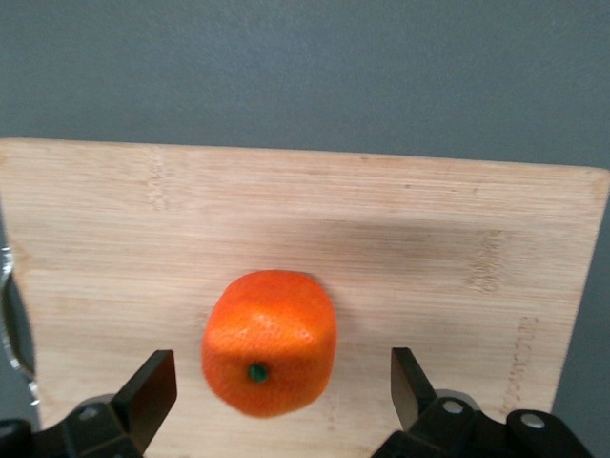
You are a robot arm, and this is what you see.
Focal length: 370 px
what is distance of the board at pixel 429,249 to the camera The depth is 20.1 cm.
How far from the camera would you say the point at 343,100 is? The camera is 19.7 cm from the point at 343,100.
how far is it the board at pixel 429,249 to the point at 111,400 That's roughly 16.1 cm.
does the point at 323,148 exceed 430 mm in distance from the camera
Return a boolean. false
